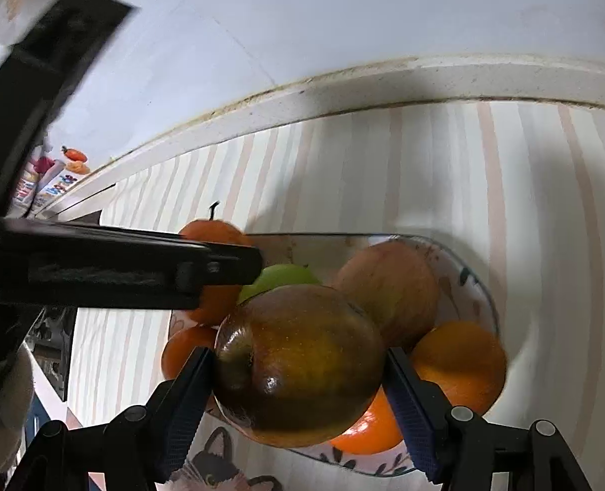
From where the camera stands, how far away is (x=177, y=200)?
15.58 inches

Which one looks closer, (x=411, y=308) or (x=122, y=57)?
(x=411, y=308)

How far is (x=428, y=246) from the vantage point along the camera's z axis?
0.19 m

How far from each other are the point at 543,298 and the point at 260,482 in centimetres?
26.6

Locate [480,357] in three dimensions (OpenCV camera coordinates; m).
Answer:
(0.082, 0.049, 0.118)

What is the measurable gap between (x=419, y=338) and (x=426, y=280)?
1.23 inches

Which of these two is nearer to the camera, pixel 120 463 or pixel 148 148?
pixel 120 463

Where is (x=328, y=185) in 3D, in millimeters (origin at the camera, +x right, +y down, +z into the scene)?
(23, -55, 278)

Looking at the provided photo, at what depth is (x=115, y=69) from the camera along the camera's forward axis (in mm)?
270

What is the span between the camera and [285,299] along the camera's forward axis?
103 millimetres

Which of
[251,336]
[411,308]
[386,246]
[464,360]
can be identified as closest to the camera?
[251,336]

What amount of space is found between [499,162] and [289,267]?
18.6 cm

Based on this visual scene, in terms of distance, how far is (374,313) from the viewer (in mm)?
150

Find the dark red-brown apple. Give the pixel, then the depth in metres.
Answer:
[299,365], 0.088 metres

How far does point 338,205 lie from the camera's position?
266 mm

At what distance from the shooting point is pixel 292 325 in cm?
9.4

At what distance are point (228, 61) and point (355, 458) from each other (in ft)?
1.17

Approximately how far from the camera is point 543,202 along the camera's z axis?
0.585 feet
